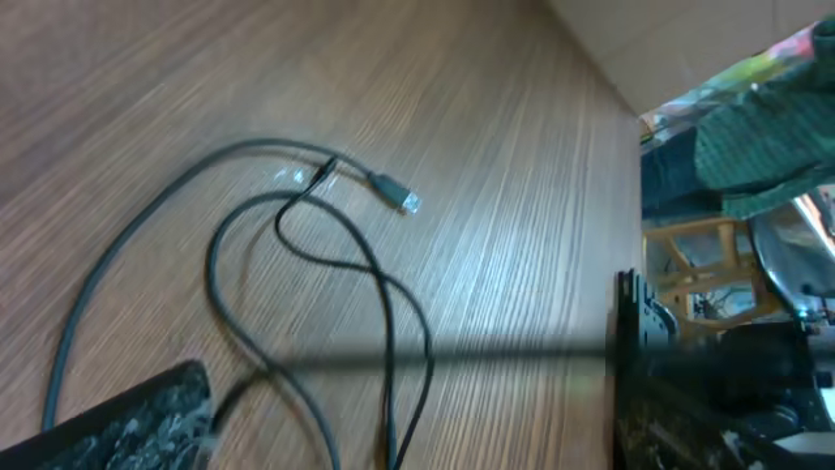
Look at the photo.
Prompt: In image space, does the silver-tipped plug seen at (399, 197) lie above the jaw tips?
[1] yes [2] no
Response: 1

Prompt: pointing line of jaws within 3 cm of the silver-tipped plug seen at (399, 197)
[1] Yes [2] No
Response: 2

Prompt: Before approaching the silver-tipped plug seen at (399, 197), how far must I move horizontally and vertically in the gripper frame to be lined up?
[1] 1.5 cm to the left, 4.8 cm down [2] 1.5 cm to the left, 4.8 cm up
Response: 1

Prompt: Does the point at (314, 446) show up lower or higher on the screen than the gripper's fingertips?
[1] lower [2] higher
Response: 1

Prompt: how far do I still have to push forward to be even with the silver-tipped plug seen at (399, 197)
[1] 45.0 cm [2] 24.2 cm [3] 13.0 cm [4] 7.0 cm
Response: 2

